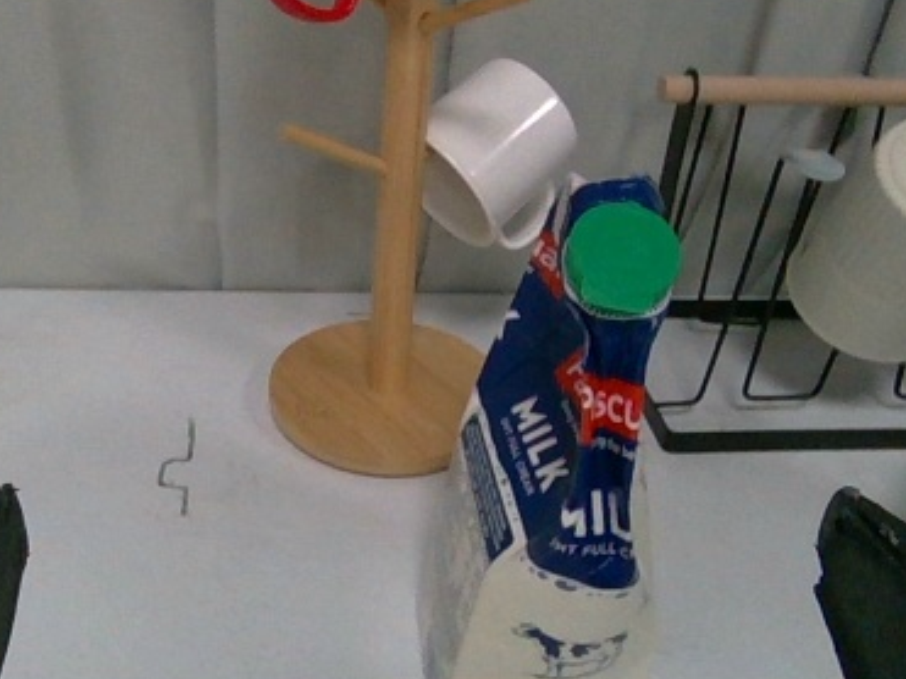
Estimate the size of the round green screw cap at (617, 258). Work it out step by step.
Actual size: about 3.0 cm
Edge pixels: (565, 258), (680, 258)
Size in pixels = 680 - 565 = 115 px
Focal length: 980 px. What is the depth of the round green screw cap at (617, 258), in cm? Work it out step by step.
Distance from the camera = focal length * actual size / size in pixels = 980 * 3.0 / 115 = 25.6 cm
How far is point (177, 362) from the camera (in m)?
0.561
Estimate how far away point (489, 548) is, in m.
0.314
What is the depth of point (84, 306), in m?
0.609
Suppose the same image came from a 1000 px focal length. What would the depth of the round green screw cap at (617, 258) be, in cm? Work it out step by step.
Distance from the camera = focal length * actual size / size in pixels = 1000 * 3.0 / 115 = 26.1 cm
